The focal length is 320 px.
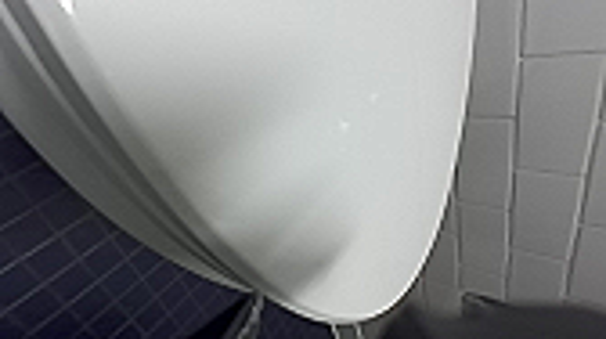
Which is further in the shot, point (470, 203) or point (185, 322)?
point (185, 322)

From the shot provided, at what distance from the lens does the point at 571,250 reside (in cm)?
47.6

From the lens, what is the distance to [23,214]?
1.463ft

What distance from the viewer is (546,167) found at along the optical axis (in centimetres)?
43.8

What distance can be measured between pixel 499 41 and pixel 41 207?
0.654m

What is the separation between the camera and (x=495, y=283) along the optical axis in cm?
59.0

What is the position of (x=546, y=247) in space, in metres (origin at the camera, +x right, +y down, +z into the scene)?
(0.385, 0.107, 0.496)

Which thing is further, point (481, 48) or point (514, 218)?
point (514, 218)

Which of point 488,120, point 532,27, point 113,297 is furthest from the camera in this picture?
point 113,297

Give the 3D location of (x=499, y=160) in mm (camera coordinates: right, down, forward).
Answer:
(294, -26, 469)

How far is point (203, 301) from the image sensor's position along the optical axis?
2.262 ft

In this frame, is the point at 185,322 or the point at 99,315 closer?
the point at 99,315

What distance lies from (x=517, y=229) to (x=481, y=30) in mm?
310

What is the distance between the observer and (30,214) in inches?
17.77

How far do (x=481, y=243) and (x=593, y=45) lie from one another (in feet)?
1.106

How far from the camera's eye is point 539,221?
482 mm

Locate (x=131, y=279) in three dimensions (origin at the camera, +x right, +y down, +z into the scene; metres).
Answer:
(-0.294, 0.179, 0.567)

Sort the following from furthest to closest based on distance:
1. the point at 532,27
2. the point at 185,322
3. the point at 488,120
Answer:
the point at 185,322 → the point at 488,120 → the point at 532,27

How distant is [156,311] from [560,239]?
0.691 metres

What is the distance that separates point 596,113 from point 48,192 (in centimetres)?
72.4

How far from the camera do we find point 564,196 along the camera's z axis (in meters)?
0.444

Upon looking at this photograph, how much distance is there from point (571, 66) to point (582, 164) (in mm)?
129

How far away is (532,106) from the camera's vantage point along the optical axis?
1.346ft
